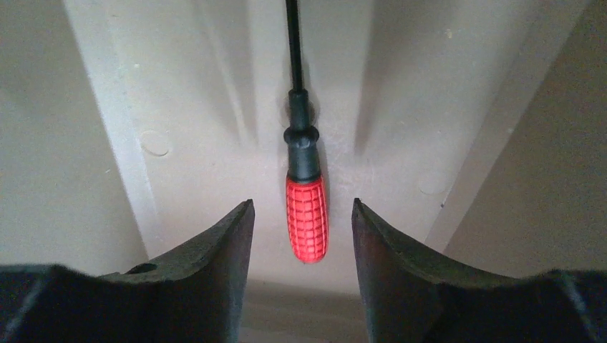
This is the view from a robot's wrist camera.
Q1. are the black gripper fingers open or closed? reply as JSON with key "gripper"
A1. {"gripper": "open"}

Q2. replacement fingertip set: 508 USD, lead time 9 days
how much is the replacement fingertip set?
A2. The replacement fingertip set costs 508 USD.

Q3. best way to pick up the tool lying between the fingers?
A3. Close the fingers around its thick red grip rather than the thin dark shaft.

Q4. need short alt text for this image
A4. Gripper above a screwdriver in a pale bin

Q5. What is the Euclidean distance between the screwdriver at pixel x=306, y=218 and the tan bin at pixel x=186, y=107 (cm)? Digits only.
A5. 8.1

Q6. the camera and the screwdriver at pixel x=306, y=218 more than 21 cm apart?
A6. no

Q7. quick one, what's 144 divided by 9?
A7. 16

